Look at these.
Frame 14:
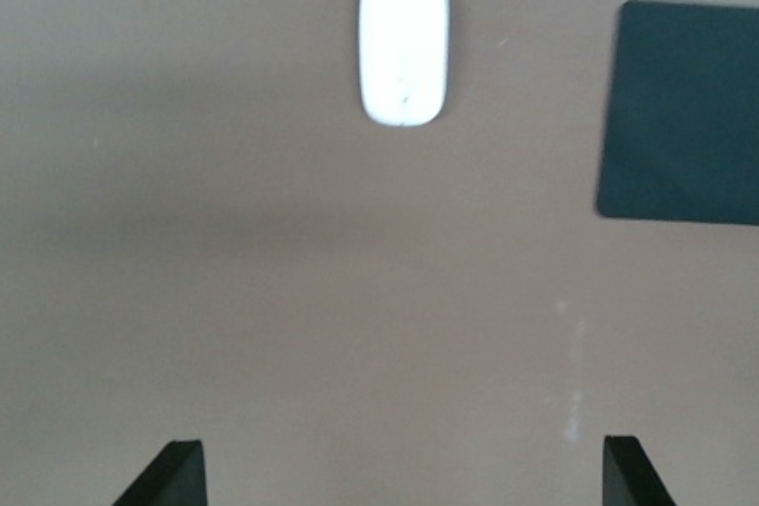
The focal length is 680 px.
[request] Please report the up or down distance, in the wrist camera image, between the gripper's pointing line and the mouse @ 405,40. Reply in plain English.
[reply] 14.2 centimetres up.
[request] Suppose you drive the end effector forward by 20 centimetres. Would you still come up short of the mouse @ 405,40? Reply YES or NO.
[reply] YES
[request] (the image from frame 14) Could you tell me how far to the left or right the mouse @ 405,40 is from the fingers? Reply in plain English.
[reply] It's 2.1 centimetres to the left.
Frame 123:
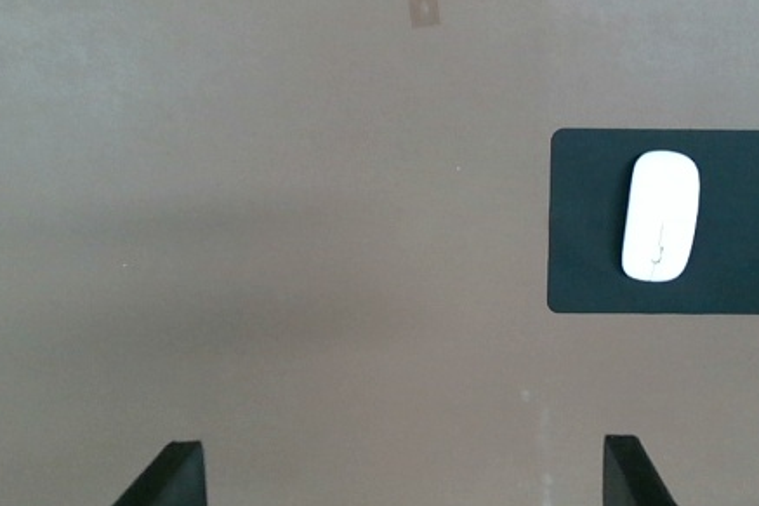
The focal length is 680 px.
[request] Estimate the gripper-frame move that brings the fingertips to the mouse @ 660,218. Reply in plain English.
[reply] To get to the mouse @ 660,218: 18.7 centimetres to the right, 0.8 centimetres up and 40.4 centimetres forward.
